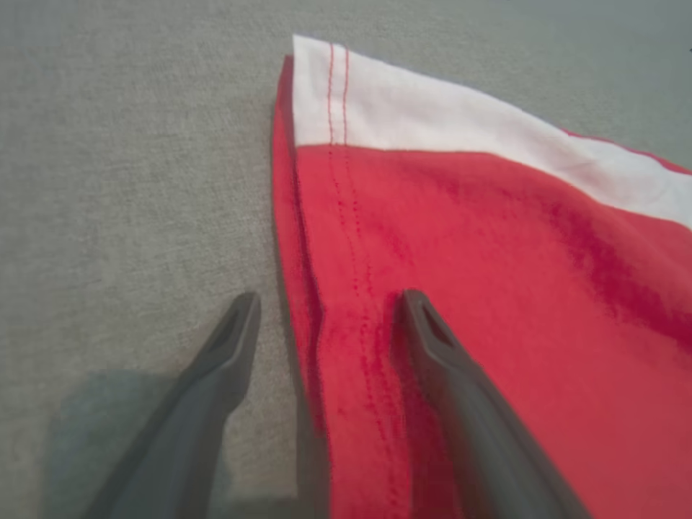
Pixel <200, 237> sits 4.0in from the camera.
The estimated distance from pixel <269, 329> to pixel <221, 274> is 0.8in.
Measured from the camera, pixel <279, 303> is 4.0in away.
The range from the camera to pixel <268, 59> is 5.8in.
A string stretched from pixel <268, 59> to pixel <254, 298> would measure 4.2in.
